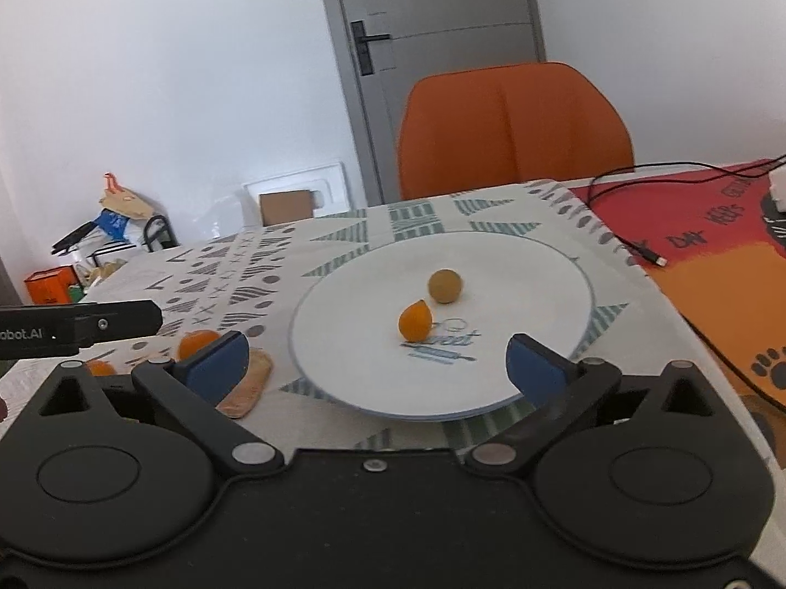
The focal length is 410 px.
What's the actual width across the small orange fruit at [413, 325]? Answer: Approx. 2.5 centimeters
